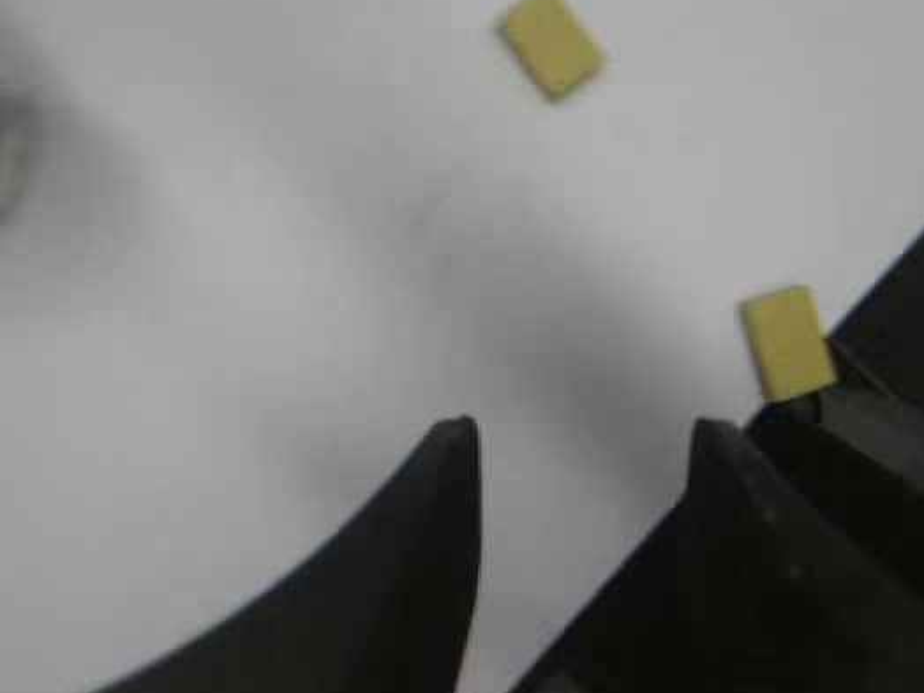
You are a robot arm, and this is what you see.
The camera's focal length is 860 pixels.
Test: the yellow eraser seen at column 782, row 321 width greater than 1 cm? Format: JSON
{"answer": true}
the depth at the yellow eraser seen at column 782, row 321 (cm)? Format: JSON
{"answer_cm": 27.2}
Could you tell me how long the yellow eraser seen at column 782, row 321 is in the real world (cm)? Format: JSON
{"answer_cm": 3.2}
